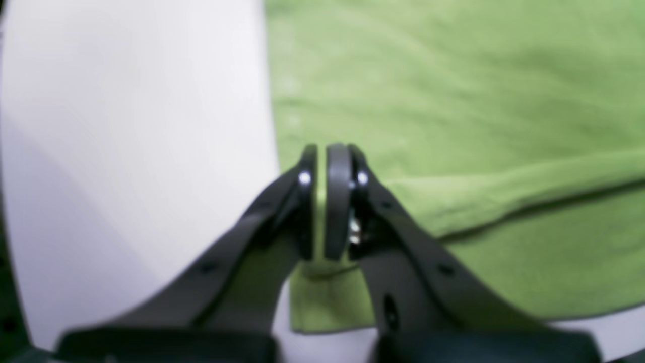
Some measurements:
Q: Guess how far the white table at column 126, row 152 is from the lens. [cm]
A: Its depth is about 20 centimetres.
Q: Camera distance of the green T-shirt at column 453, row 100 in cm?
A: Close to 17 centimetres.
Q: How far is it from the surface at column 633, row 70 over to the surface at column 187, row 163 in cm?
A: Looks like 29 centimetres.
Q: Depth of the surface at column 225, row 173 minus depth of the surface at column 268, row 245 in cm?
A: 11 centimetres behind.
